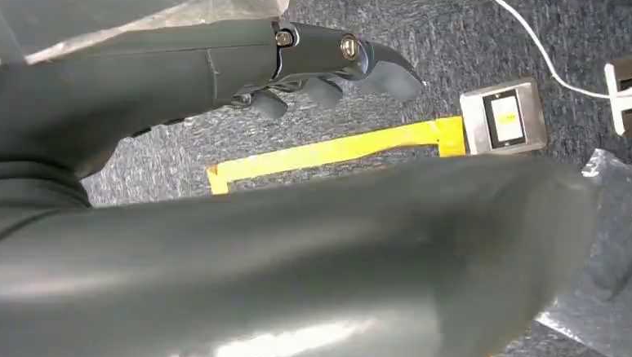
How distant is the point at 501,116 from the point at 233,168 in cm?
52.8

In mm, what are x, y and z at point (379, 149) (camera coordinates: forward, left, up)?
(644, -117, 53)

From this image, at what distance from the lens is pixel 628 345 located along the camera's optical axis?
543 mm

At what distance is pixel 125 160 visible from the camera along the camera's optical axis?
0.870 meters

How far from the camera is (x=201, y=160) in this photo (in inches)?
31.08

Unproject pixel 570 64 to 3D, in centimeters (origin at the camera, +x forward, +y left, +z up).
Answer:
(53.2, -39.6, 17.8)

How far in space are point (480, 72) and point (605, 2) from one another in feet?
0.639

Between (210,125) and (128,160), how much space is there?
25.9 cm

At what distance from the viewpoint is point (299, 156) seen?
0.702 metres

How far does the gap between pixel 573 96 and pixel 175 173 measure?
0.790m

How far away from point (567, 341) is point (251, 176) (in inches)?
25.51

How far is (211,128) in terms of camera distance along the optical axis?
2.526 feet

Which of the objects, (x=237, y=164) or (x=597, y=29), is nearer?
(x=597, y=29)

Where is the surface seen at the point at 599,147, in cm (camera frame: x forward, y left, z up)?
(52.8, -44.0, 4.8)

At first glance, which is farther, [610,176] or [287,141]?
[287,141]

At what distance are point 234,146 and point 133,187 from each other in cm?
31.6

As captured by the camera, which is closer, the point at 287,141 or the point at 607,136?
the point at 607,136

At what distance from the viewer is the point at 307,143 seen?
0.693 meters

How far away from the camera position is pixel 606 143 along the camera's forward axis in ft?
1.723

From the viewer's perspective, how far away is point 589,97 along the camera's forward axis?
527mm

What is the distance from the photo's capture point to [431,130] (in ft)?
1.993
